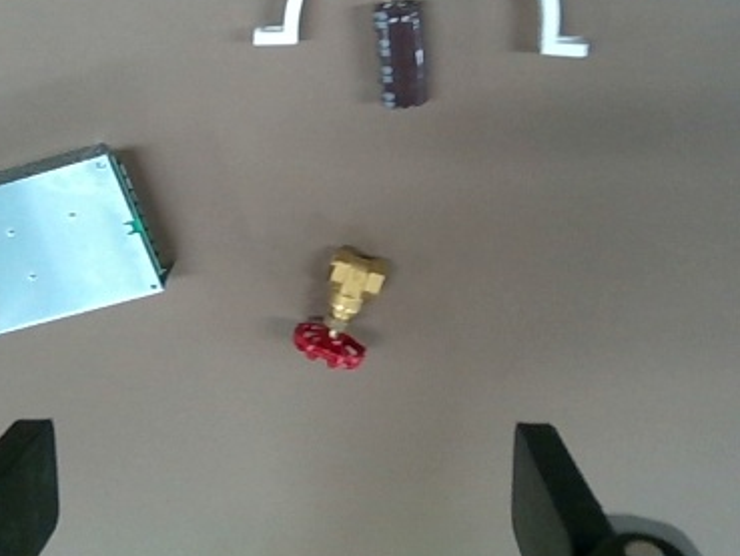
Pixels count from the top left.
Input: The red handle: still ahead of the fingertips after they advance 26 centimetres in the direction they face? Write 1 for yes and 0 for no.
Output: 1
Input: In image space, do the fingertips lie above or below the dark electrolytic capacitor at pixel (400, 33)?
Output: Below
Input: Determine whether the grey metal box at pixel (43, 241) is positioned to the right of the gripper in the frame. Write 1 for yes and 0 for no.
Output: 0
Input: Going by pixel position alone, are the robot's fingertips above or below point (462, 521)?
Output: Above
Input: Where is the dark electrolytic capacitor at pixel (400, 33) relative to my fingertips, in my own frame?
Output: Right 4.9 centimetres, up 11.7 centimetres, forward 30.5 centimetres
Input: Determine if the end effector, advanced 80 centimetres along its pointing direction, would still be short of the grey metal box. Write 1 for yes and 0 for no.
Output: 0
